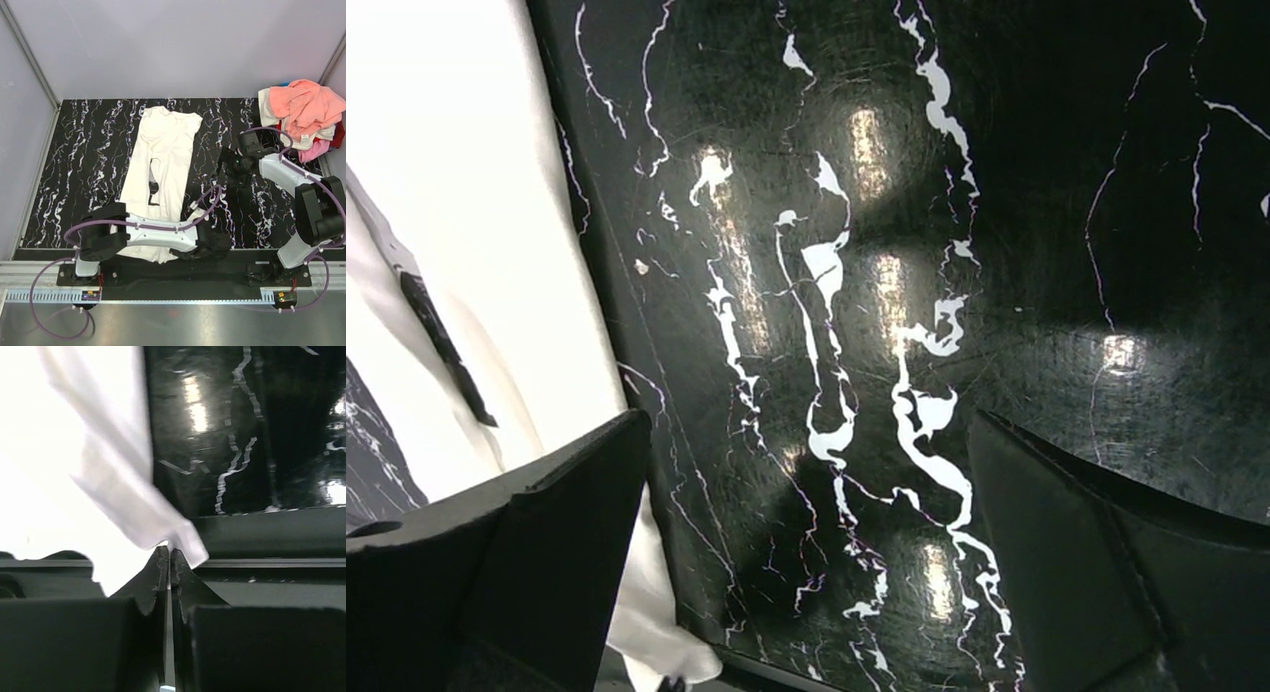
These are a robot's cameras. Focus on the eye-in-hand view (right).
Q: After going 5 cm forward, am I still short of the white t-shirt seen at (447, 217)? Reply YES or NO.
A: YES
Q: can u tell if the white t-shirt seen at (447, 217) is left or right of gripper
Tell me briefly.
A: Confirmed: left.
